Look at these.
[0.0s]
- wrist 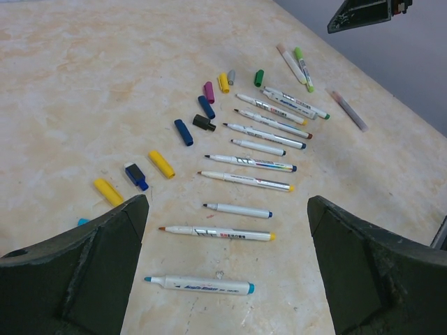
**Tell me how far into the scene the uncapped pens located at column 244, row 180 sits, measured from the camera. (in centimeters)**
36.1 cm

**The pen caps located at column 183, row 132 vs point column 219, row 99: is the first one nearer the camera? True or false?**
true

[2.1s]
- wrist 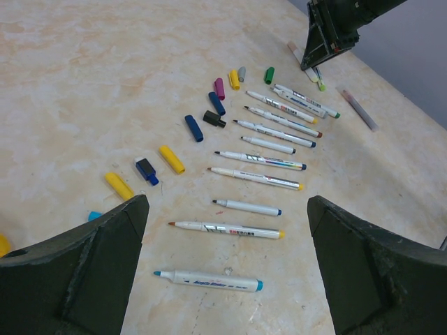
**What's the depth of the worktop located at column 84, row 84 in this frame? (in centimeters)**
37.6 cm

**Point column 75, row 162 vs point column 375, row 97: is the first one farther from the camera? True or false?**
false

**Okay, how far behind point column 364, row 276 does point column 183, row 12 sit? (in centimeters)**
46.6 cm

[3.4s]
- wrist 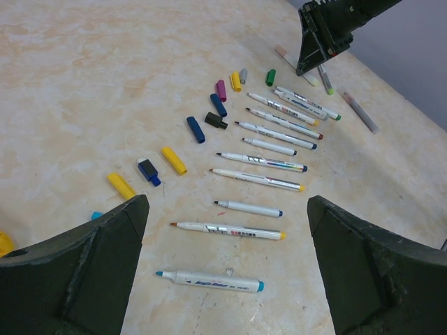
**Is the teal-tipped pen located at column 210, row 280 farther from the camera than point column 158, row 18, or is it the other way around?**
point column 158, row 18

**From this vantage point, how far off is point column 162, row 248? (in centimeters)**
28.6 cm

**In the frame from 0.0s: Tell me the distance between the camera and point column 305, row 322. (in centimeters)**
28.8 cm

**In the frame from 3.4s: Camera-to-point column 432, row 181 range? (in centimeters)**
47.9 cm

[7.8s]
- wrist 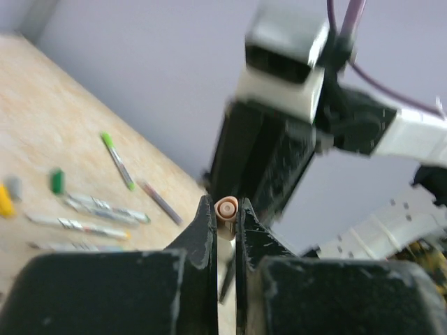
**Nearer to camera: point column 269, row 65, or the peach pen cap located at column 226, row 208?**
the peach pen cap located at column 226, row 208

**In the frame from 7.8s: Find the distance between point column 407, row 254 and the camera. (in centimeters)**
86.0 cm

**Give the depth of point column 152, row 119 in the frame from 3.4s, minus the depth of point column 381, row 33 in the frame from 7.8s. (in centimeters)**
-22.7 cm

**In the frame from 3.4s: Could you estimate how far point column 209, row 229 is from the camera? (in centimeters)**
30.5 cm

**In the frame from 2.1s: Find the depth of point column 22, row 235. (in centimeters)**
25.5 cm

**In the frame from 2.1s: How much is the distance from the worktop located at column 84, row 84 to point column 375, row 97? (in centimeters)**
55.6 cm

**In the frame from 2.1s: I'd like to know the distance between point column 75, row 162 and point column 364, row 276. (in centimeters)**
31.3 cm

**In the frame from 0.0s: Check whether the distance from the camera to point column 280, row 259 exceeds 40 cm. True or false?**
false

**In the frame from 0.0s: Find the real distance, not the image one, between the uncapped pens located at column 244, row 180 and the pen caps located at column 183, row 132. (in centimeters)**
10.7 cm

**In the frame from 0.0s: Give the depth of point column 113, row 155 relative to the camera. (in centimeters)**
33.4 cm

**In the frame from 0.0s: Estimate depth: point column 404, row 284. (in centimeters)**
6.7 cm

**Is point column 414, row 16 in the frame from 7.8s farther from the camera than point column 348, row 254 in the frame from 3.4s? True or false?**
true

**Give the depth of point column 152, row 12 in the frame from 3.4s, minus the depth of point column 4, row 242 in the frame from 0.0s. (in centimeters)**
27.6 cm

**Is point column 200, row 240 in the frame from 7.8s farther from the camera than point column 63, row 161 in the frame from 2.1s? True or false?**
false

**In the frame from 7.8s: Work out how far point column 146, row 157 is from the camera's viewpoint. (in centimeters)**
60.7 cm

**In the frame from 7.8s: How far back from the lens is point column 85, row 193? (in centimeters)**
40.8 cm

